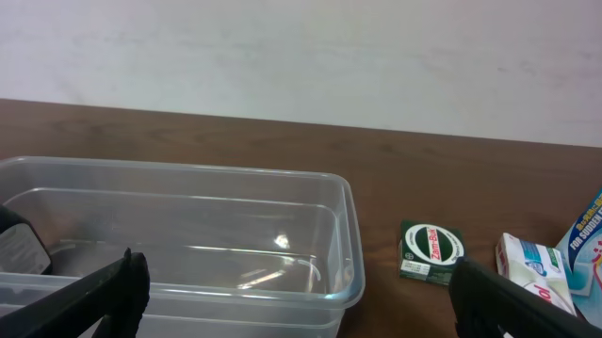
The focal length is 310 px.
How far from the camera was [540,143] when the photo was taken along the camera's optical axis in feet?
1.84

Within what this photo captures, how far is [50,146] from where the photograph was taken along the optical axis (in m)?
0.49

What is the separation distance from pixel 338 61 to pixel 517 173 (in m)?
0.34

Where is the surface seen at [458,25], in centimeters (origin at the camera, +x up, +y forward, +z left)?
(22.6, 47.9, -24.8)

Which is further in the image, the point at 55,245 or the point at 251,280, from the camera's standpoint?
the point at 55,245

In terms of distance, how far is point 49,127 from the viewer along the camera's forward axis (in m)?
0.55

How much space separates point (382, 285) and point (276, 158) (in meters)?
0.26

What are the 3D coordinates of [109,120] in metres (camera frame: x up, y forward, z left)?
(0.093, 0.585, 0.370)

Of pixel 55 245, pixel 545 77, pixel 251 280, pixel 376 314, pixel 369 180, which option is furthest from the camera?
pixel 545 77

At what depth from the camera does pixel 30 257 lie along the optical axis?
0.880ft

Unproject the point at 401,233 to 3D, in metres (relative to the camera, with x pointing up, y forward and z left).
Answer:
(-0.066, 0.317, -0.104)

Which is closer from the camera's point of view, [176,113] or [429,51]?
[429,51]

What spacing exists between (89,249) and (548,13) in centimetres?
68.4

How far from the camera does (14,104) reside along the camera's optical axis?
2.103ft

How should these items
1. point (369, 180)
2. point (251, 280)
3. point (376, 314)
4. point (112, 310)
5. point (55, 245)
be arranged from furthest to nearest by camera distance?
point (369, 180)
point (55, 245)
point (251, 280)
point (376, 314)
point (112, 310)

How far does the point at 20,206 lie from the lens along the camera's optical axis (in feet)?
0.89

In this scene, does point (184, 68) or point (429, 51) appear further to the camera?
point (184, 68)

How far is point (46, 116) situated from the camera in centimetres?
59.7

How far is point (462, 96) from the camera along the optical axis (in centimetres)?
53.4

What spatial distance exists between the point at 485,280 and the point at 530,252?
276 mm

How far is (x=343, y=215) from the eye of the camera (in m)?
0.25

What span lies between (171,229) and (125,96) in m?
0.45

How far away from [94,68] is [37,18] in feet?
0.41
